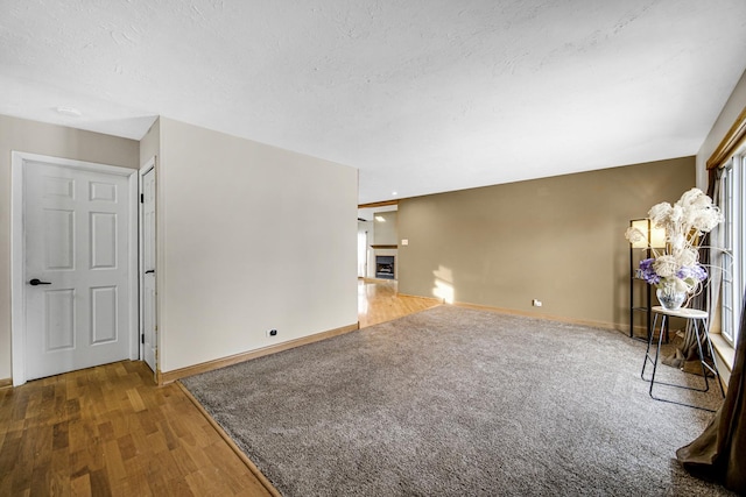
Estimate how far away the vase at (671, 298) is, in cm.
255.3
